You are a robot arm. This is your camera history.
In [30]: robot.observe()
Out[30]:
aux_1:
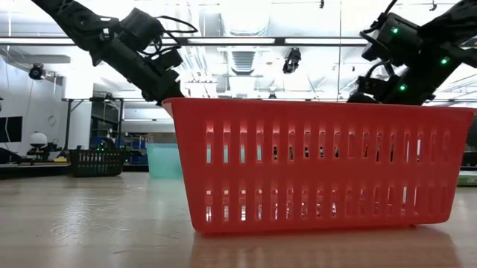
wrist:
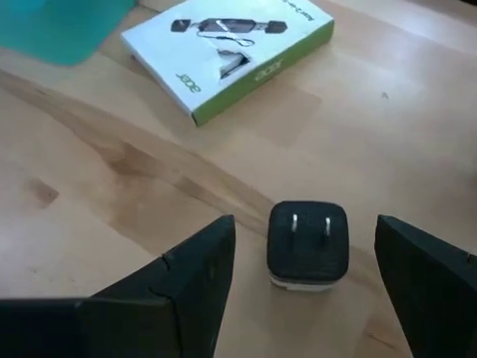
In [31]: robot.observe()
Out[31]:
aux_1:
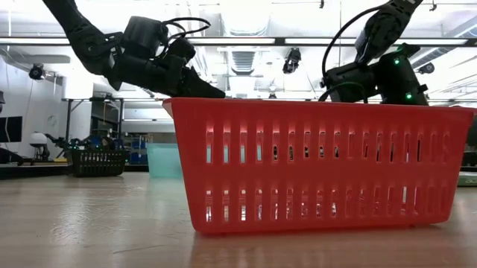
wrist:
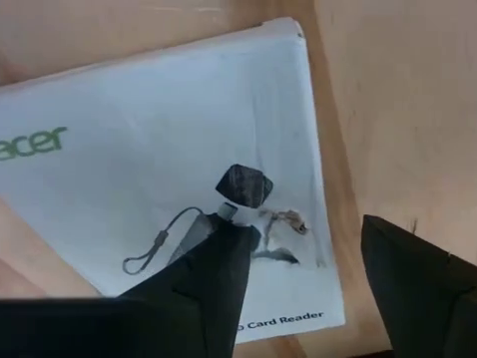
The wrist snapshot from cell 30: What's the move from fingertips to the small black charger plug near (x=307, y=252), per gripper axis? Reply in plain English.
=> You'd move 0.0 inches to the left, 0.5 inches down and 0.3 inches forward.
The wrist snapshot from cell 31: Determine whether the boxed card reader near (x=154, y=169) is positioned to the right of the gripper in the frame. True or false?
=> False.
